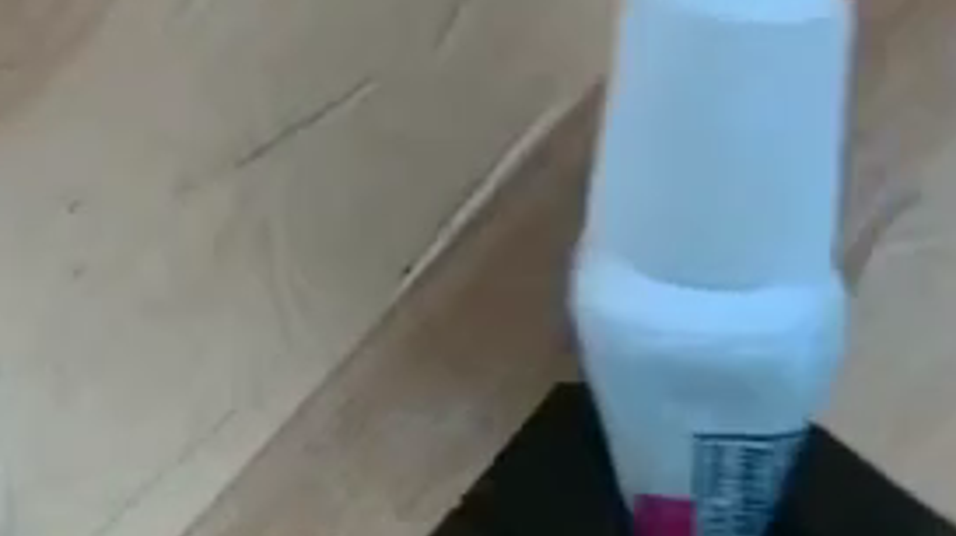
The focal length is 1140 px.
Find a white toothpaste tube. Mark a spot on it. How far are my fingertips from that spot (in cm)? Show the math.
Where the fingertips would meet: pixel (664, 408), depth: about 11.0 cm
White toothpaste tube: pixel (709, 289), depth: about 7.9 cm
Ahead = object depth - fingertip depth = 7.9 - 11.0 = -3.1 cm
Right of the fingertips: about 0.0 cm
Down from the fingertips: about -1.4 cm
Distance = sqrt(ahead^2 + right^2 + down^2) = sqrt((-3.1)^2 + 0.0^2 + (-1.4)^2) = 3.4 cm
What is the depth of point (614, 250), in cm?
8.1
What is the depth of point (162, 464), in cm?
10.2
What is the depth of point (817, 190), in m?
0.079
